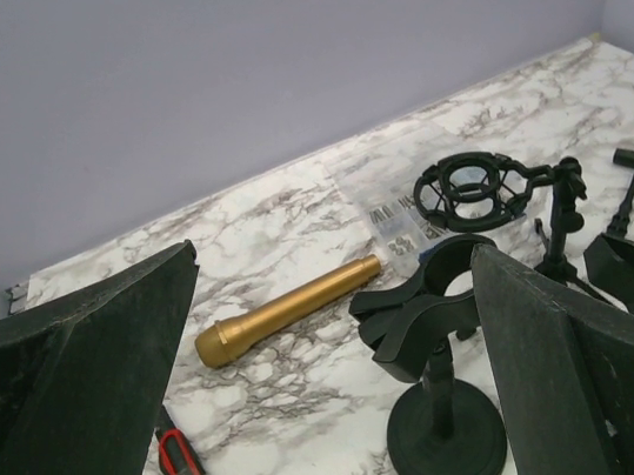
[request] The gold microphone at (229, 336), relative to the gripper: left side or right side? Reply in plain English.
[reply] Compared with the jaws, the gold microphone is off to the left.
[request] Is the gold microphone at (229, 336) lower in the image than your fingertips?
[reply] Yes.
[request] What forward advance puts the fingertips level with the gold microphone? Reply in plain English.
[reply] To be level with the gold microphone, the gripper must still advance 127 millimeters.
